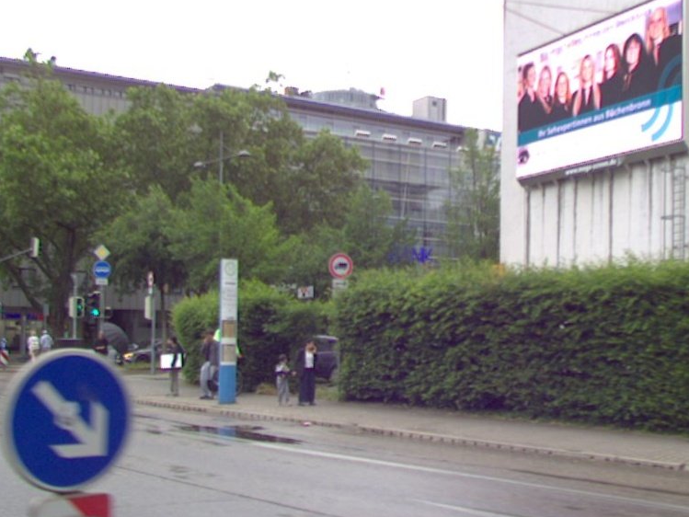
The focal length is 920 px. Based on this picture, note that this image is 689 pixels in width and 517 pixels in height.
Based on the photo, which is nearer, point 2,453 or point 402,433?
point 2,453

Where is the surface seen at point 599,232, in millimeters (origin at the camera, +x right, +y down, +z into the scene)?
(10117, -990, 36130)

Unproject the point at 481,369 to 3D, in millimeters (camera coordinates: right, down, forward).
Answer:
(2835, 2221, 18735)

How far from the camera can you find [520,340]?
17483 millimetres

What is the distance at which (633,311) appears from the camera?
15449 mm

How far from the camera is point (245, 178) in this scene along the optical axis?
5349 centimetres

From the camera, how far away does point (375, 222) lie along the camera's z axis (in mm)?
45528

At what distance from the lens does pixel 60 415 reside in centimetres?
1934

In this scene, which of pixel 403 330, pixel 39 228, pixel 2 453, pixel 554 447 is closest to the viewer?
pixel 2 453

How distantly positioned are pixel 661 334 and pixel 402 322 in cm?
635

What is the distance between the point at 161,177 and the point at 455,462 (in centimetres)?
4969

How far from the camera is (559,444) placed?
560 inches

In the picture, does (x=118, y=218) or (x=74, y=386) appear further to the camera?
(x=118, y=218)

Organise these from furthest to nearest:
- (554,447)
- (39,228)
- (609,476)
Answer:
(39,228), (554,447), (609,476)

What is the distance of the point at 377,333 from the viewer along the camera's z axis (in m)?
20.6

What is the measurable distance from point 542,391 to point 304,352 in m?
6.33

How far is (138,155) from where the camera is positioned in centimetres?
5896

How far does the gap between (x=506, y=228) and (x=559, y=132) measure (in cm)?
558

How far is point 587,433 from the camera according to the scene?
15.7m

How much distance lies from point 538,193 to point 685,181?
26.8ft

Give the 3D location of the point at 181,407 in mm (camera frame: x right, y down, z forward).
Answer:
(-3932, 3506, 22293)

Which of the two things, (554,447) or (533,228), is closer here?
(554,447)

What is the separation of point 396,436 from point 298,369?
5633mm
